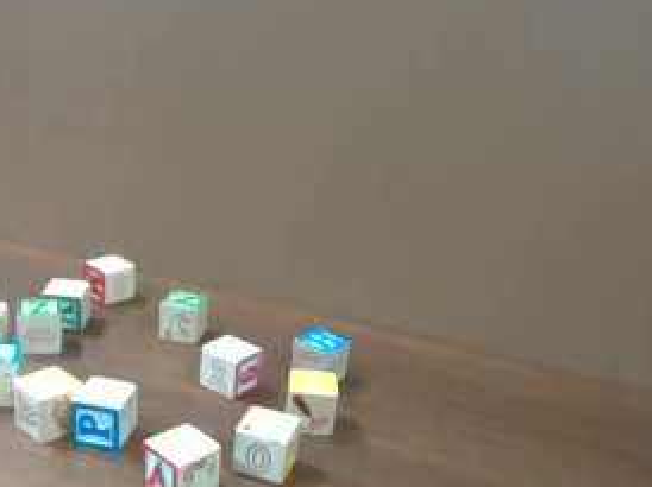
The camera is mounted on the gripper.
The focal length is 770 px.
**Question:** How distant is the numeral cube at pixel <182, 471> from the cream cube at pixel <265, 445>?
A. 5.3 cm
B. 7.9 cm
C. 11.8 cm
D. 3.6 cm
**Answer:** A

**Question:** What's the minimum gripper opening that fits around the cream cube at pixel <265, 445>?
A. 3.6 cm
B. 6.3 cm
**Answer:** A

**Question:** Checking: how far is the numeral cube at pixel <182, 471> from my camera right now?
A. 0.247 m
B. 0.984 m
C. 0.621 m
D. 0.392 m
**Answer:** D

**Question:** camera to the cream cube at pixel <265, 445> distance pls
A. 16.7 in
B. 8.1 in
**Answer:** A

